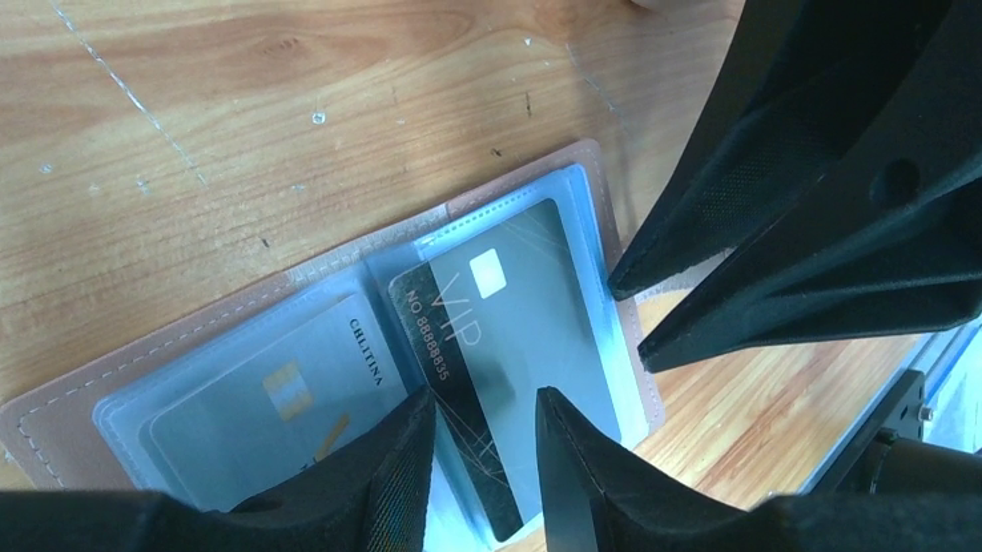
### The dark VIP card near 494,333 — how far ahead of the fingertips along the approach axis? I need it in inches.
about 0.7 in

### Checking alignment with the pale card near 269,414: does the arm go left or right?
left

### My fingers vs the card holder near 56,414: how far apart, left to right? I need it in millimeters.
left: 79 mm

